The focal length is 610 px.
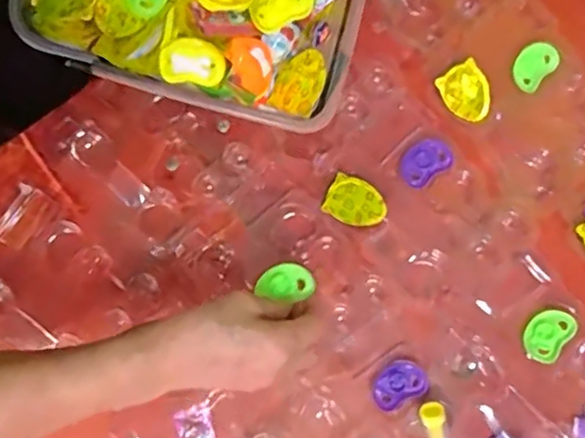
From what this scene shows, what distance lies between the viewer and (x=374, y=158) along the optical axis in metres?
0.55

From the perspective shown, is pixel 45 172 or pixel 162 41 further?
pixel 45 172

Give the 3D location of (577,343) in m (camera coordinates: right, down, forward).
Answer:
(0.241, 0.105, 0.516)

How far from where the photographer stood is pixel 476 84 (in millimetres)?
534

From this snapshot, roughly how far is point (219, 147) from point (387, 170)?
155 mm

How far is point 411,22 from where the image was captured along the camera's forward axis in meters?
0.56

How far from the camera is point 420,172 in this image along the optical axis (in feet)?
1.75

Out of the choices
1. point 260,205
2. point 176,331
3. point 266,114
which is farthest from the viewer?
point 260,205

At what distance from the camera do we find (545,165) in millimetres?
535

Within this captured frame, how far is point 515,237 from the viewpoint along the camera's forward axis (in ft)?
1.70

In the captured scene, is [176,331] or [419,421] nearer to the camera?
[176,331]

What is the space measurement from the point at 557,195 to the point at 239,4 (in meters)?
0.32

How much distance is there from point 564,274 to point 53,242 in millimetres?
442

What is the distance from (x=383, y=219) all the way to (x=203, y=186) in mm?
157

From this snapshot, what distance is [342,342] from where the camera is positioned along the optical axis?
1.680 feet

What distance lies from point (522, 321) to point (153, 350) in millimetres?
312

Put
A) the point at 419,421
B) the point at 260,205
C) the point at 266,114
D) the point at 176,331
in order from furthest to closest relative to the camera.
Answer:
the point at 260,205 > the point at 419,421 > the point at 266,114 > the point at 176,331

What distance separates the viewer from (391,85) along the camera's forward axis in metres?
0.55

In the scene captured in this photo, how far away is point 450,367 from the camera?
1.677 ft

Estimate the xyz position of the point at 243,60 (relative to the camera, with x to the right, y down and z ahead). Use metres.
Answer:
(-0.034, -0.111, 0.421)

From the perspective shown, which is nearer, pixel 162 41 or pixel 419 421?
pixel 162 41

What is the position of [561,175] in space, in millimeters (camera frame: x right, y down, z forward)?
(237, -39, 533)

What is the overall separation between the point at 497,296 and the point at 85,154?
0.38 meters
